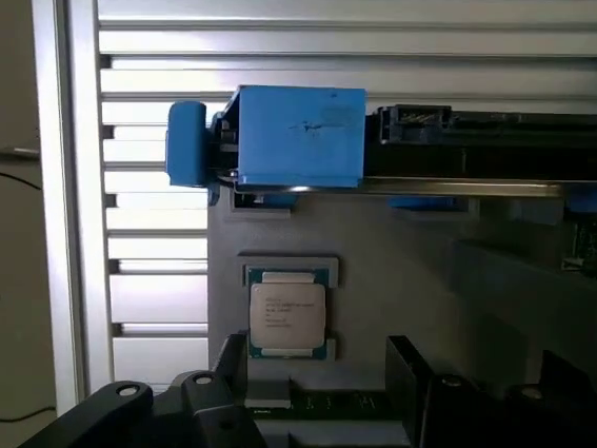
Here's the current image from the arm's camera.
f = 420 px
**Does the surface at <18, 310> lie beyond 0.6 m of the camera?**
yes

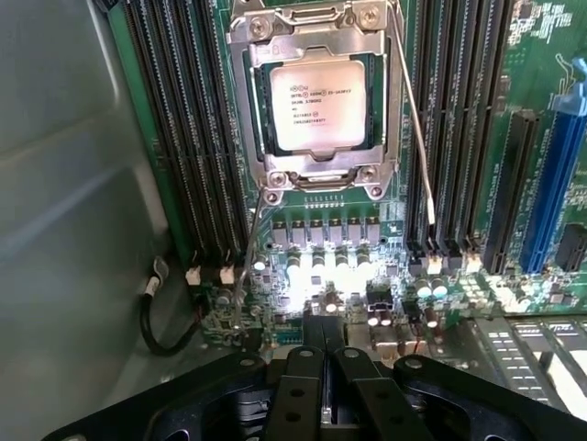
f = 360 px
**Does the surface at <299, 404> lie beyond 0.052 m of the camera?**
yes

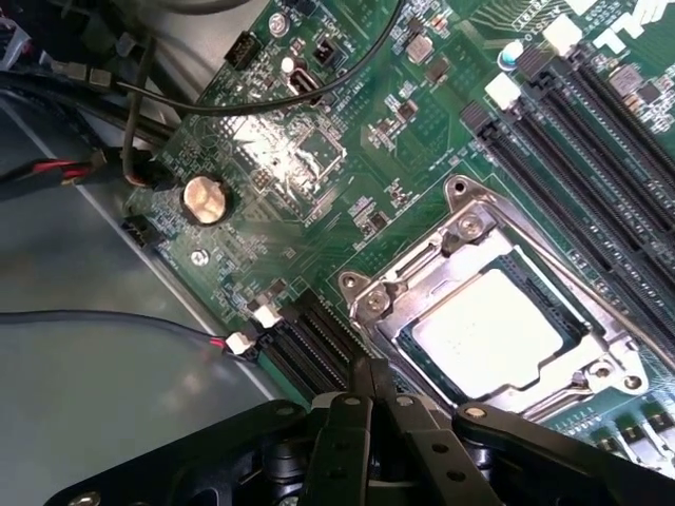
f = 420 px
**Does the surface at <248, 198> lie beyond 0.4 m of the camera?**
no

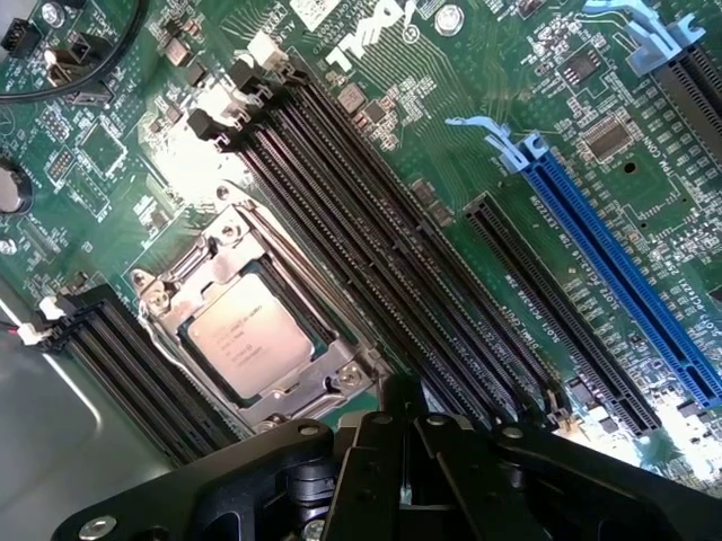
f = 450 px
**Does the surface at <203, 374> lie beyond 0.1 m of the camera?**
yes

